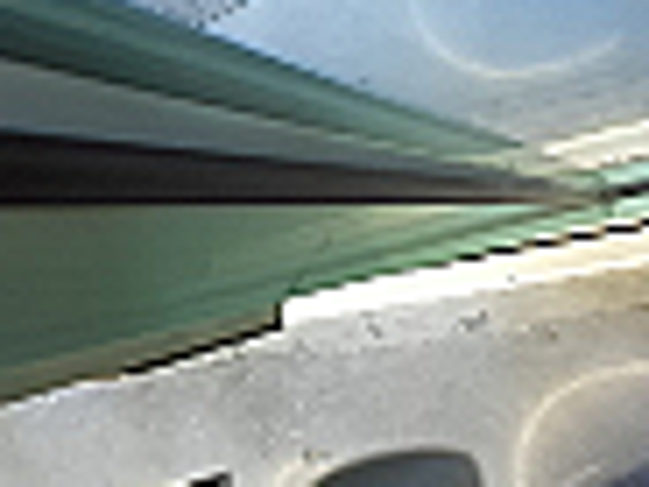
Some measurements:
Query: Tell me how far into the scene the point at (x=186, y=469) sits, measured from the camera. Report lengths in cm. Tell me briefly.
Result: From the viewpoint of this photo, the point at (x=186, y=469) is 147 cm away.
Query: does the point at (x=250, y=469) exceed 200 cm in distance from the camera
(yes/no)
Result: no
Query: Please verify whether the lens is less than 45 cm from the point at (x=645, y=179). (yes/no)
Result: no
